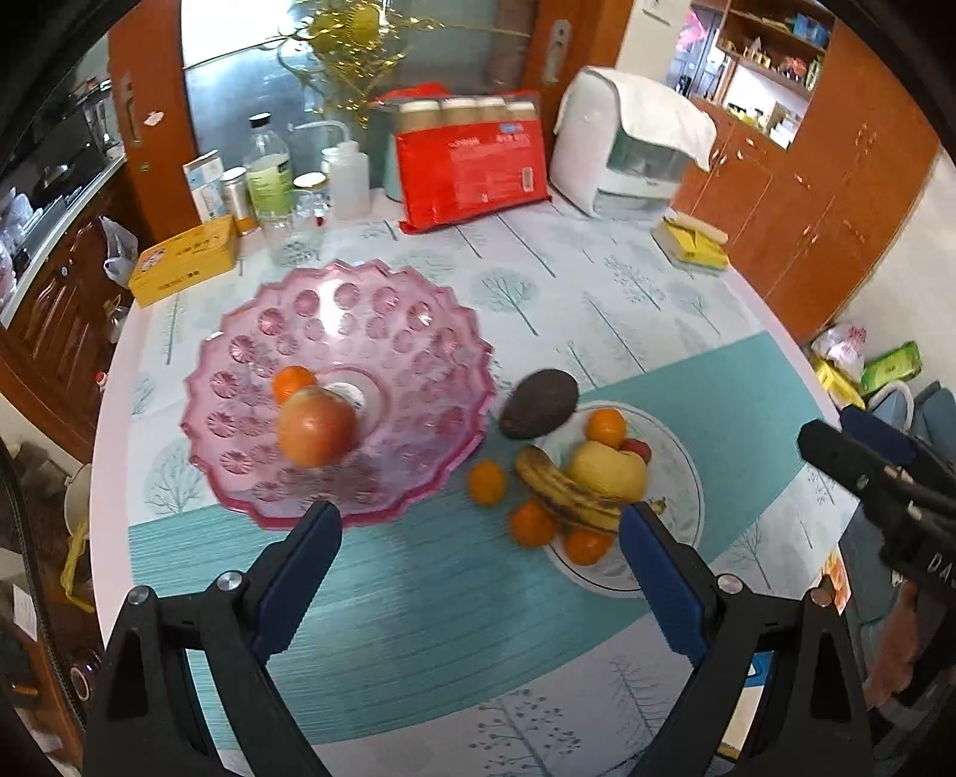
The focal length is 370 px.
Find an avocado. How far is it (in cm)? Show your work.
Pixel: (542, 400)
Edge pixels: (512, 439), (567, 373)
Size in pixels = √((567 − 512)² + (439 − 373)²) = 86 px
True size ≈ 7.9 cm
Depth = focal length × true size / size in pixels = 370 × 7.9 / 86 = 34.0 cm
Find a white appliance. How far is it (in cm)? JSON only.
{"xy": [628, 135], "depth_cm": 44.5}
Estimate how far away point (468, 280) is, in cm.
46.3
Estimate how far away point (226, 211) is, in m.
0.437
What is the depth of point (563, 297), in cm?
47.1
